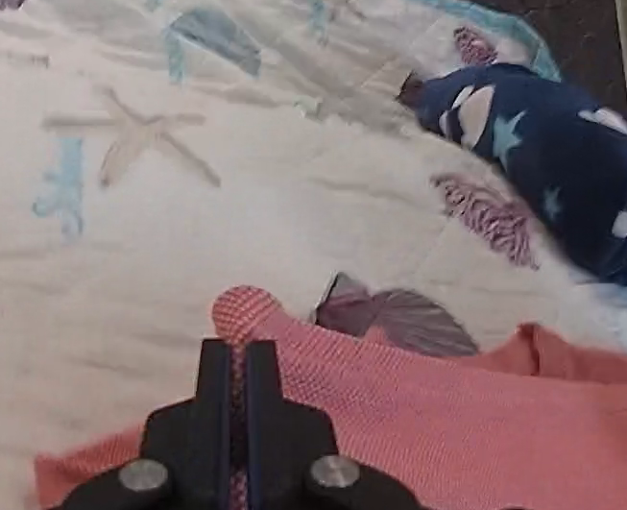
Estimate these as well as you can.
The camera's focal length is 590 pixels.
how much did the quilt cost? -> can't tell from the photo
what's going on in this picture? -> a black gripper is at a coral-pink knit cloth lying on a pale quilt with sea-themed prints, with a navy patterned fabric item off to the upper right.
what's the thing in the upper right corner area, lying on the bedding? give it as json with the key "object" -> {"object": "navy fabric item with stars and white shapes"}
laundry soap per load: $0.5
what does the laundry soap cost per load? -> $0.5
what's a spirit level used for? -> it's for checking whether a surface is perfectly horizontal or vertical.
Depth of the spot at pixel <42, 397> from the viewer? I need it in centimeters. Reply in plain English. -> Looking through the camera, the spot at pixel <42, 397> is about 19.5 cm away.
